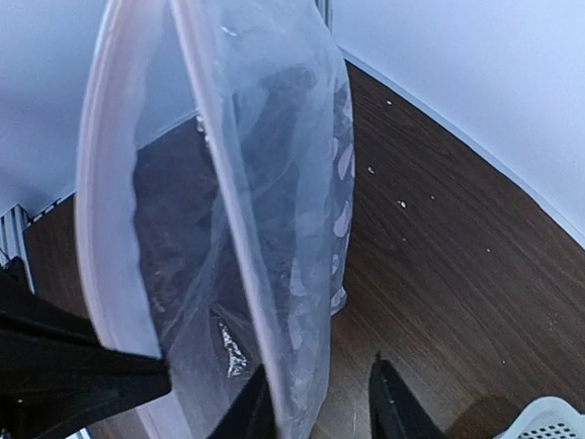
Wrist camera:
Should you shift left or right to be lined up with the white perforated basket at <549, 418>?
right
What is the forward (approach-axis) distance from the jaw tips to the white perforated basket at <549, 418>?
6.2 cm
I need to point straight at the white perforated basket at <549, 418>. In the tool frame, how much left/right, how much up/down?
right: 22.0 cm, down: 20.4 cm
